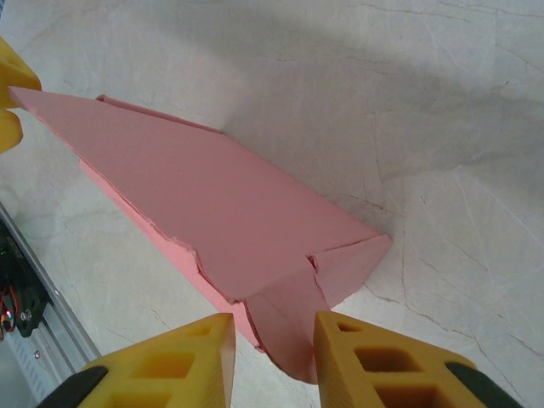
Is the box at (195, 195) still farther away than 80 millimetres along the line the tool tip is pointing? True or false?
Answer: false
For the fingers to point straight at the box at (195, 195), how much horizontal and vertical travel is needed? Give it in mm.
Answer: In the plane at right angles to the fingers, the tool must move to align with the box at (195, 195) by 29 millimetres left and 20 millimetres up.
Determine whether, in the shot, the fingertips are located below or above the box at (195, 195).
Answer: The fingertips appear below the box at (195, 195) in the shot.
